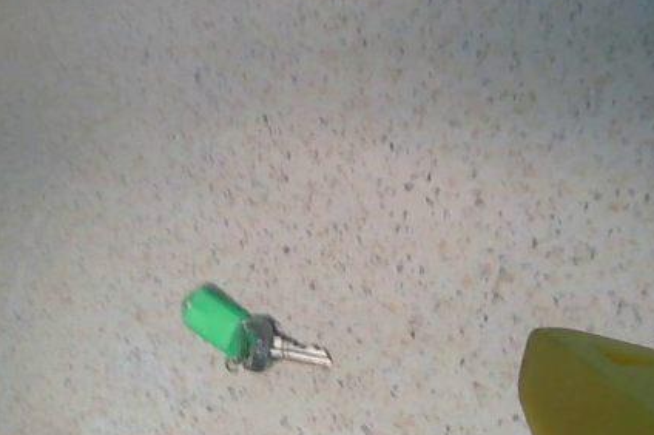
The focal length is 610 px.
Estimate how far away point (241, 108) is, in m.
0.347
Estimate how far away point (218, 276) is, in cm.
32.4
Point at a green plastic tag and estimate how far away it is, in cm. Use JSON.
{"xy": [209, 313], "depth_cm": 31.3}
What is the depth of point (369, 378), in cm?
24.9
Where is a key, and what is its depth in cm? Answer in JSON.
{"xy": [270, 346], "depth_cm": 28.5}
